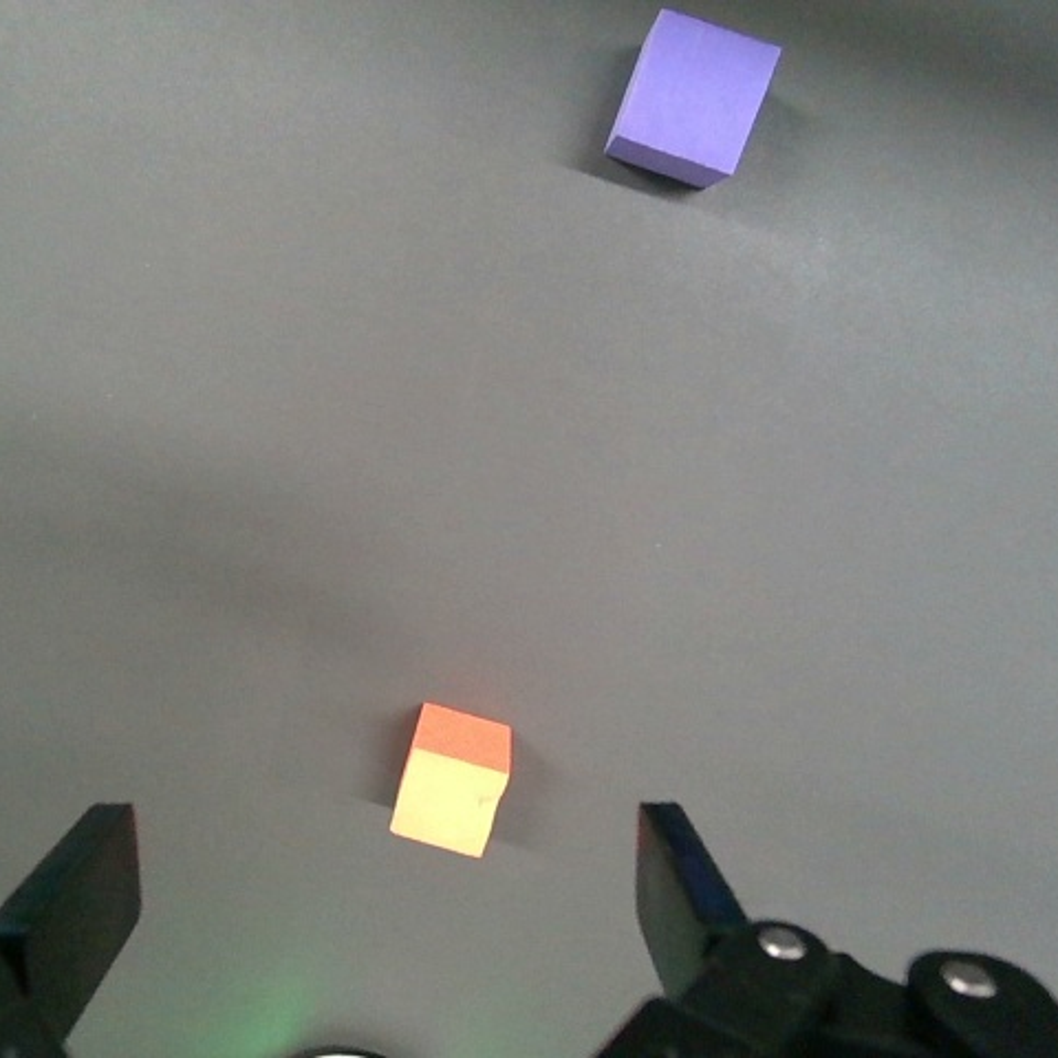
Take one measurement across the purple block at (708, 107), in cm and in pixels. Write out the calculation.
Real span ≈ 6.4 cm
Opposite edges: (631, 79), (755, 124)
Span in pixels = √((755 − 631)² + (124 − 79)²) = 132 px
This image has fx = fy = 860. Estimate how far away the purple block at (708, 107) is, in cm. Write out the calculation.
Distance = focal length × real span ÷ span in pixels = 860 × 6.4 ÷ 132 = 41.7 cm
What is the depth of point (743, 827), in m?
0.57
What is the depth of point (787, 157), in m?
0.47
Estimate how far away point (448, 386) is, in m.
0.51
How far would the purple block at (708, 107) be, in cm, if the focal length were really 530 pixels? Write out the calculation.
Distance = focal length × real span ÷ span in pixels = 530 × 6.4 ÷ 132 = 25.7 cm
